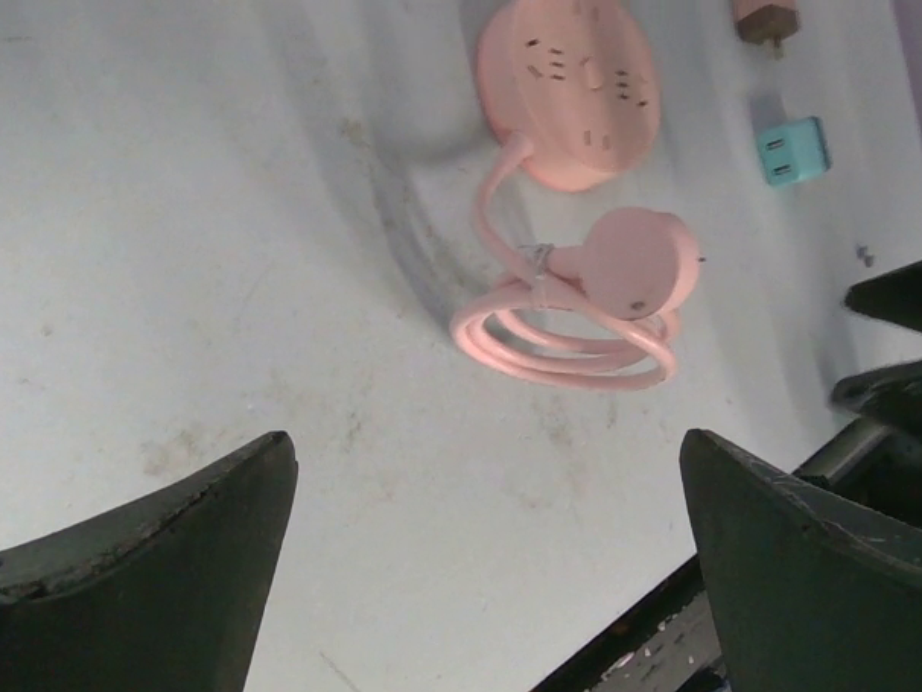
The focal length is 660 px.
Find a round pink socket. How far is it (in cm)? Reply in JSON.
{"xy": [566, 84], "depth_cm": 31.2}
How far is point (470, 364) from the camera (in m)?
0.303
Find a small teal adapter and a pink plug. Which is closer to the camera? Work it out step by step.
Small teal adapter: at (791, 149), depth: about 44.1 cm
Pink plug: at (633, 263), depth: about 20.7 cm
Comparison: 20.7 < 44.1
Answer: pink plug
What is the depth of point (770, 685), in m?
0.101
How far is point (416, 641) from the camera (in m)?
0.276
